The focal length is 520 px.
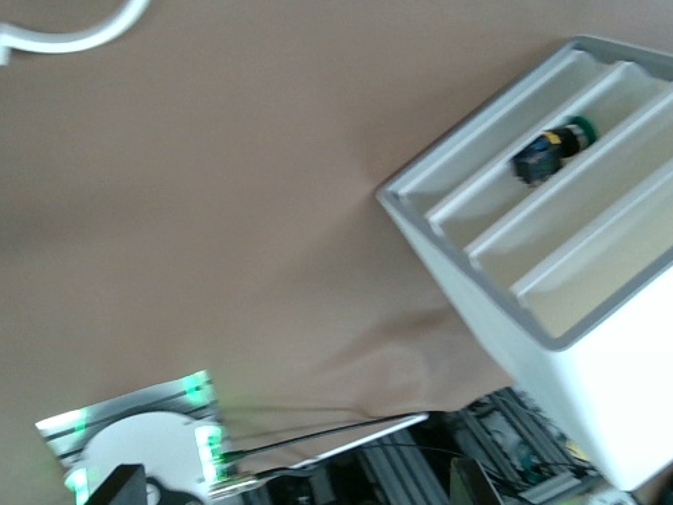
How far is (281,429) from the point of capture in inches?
29.19

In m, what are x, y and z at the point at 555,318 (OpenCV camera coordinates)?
(0.166, 0.051, 0.392)

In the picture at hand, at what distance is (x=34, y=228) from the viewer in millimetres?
464

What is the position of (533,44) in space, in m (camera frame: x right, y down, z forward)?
(0.211, -0.222, 0.565)

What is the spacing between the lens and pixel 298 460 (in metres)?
0.798

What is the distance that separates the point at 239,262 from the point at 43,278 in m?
0.190

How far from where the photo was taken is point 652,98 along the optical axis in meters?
0.512

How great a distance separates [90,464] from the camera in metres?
0.594

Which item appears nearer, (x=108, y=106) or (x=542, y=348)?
(x=542, y=348)

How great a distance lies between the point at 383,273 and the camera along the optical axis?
65.7cm

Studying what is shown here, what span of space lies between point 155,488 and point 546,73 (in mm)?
622

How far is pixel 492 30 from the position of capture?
537mm

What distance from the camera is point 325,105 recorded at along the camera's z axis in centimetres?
51.1

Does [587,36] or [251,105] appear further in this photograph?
[587,36]

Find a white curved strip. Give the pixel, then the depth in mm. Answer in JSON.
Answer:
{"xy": [90, 35], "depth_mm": 397}

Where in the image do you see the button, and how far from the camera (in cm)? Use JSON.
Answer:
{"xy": [555, 149], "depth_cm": 50.4}

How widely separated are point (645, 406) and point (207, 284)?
1.456 ft

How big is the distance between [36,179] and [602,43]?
0.561m

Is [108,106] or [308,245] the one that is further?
[308,245]
